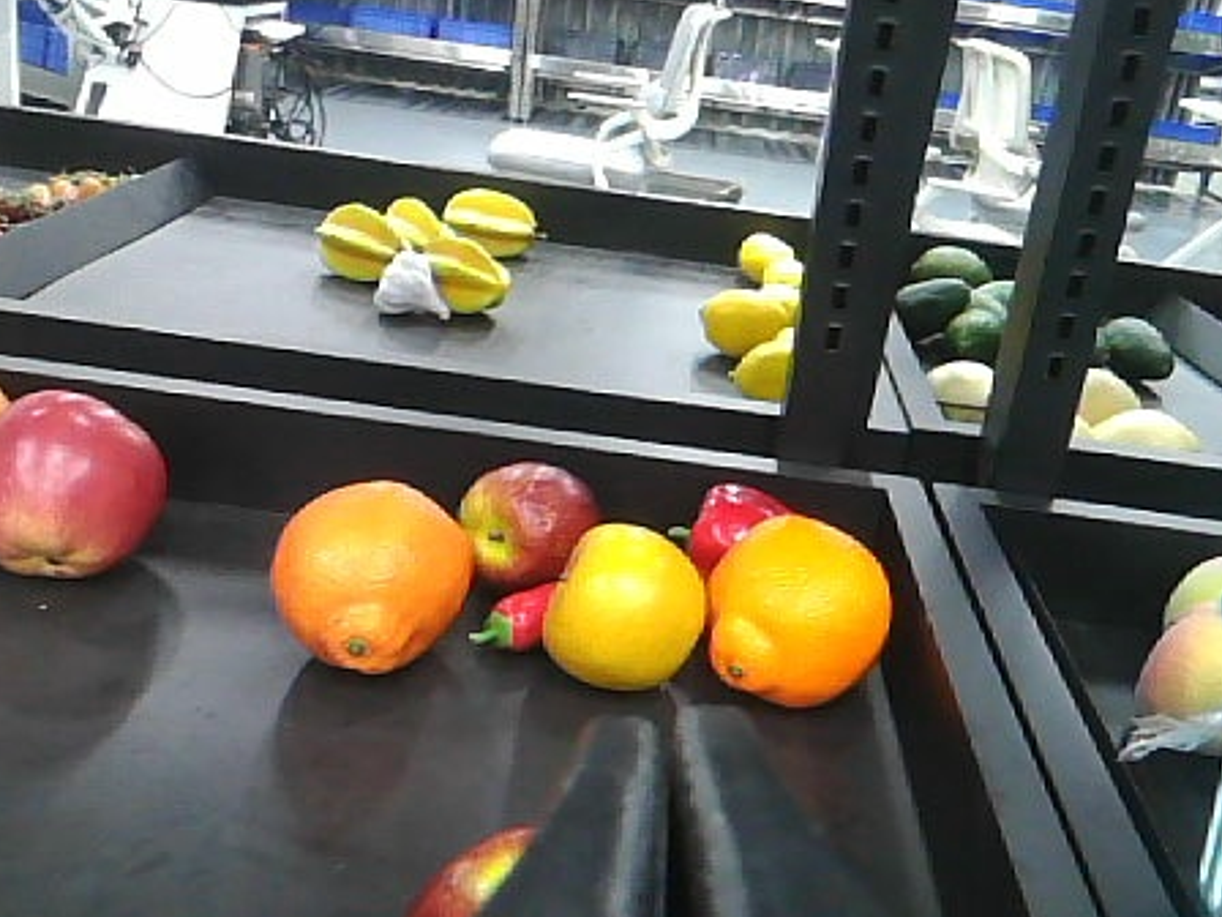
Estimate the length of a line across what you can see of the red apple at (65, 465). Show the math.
Physical size ≈ 9.6 cm
Edge pixels: (65, 391), (65, 577)
Size in pixels = 577 − 391 = 186 px
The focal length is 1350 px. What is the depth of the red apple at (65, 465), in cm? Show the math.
Distance from the camera = focal length × physical size ÷ size in pixels = 1350 × 9.6 ÷ 186 = 69.7 cm
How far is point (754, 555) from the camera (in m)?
0.671
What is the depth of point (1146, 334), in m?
1.311
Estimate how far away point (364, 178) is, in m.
1.561
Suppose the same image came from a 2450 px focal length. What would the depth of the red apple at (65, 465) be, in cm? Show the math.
Distance from the camera = focal length × physical size ÷ size in pixels = 2450 × 9.6 ÷ 186 = 126.5 cm
